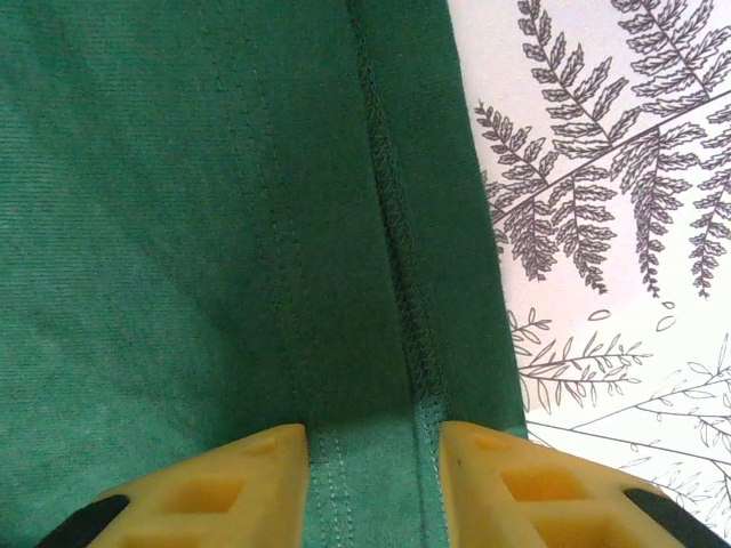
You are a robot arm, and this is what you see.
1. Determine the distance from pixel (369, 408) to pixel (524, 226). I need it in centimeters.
around 4.8 centimeters
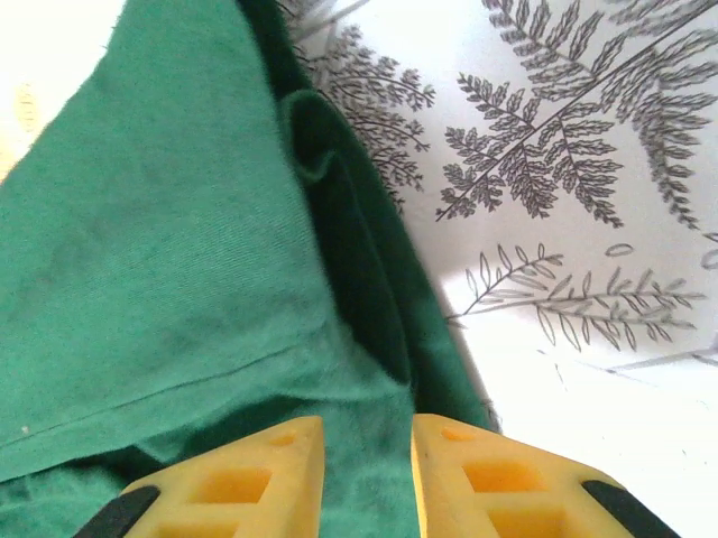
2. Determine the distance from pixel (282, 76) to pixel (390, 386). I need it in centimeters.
around 8.4 centimeters
